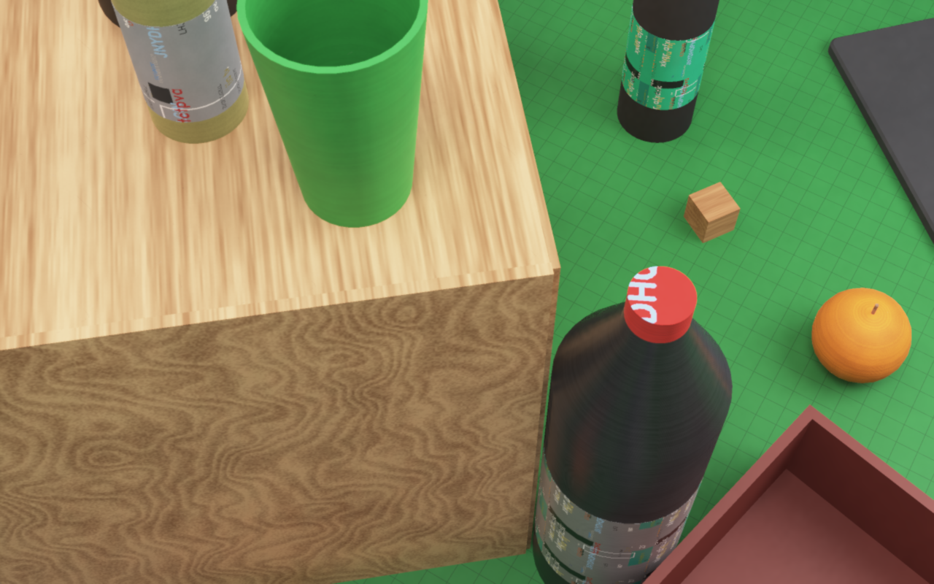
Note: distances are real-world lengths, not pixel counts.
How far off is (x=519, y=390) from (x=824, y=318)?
32.2cm

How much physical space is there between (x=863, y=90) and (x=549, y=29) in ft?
0.85

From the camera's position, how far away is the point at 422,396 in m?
0.60

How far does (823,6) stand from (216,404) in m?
0.70

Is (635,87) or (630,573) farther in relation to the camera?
(635,87)

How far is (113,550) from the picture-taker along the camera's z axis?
2.278ft

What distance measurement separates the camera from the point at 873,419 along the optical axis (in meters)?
0.85

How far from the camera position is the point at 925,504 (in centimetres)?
73.9

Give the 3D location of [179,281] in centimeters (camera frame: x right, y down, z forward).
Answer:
(-12.0, -0.4, 52.1)

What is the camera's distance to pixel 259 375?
0.56 meters

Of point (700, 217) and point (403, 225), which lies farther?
point (700, 217)

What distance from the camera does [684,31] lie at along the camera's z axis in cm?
87.6

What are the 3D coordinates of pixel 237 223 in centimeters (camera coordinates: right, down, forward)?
(-9.8, -3.0, 53.6)

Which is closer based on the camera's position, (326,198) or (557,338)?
(326,198)

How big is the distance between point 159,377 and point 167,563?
0.22 metres

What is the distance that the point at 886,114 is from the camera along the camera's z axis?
38.58 inches

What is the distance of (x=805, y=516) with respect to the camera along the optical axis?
0.81m
